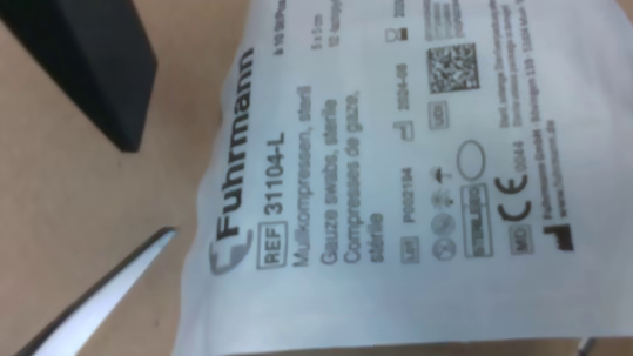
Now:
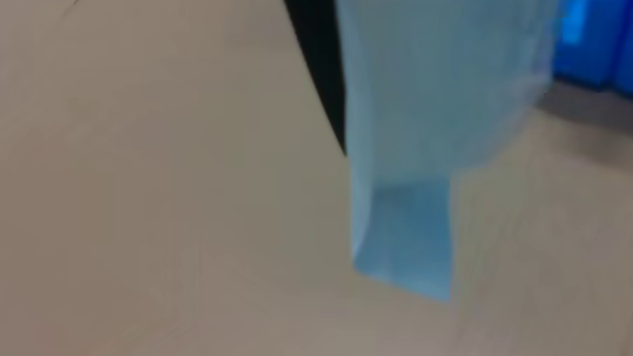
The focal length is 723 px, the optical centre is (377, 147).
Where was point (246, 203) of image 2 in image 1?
out of view
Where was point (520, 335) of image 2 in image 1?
out of view
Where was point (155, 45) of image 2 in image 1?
out of view
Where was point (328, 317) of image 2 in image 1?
out of view
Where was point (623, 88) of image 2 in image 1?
out of view
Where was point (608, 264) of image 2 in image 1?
out of view
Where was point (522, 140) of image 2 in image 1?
out of view
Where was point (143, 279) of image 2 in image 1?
out of view
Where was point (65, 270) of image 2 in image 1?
out of view
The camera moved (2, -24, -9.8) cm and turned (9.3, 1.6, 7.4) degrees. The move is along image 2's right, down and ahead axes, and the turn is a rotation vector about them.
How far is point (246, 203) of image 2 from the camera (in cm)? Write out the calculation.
Match in image 1: out of view, so can't triangulate
Depth ≈ 40.3 cm
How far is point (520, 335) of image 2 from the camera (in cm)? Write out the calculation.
Match in image 1: out of view, so can't triangulate
Depth ≈ 34.7 cm
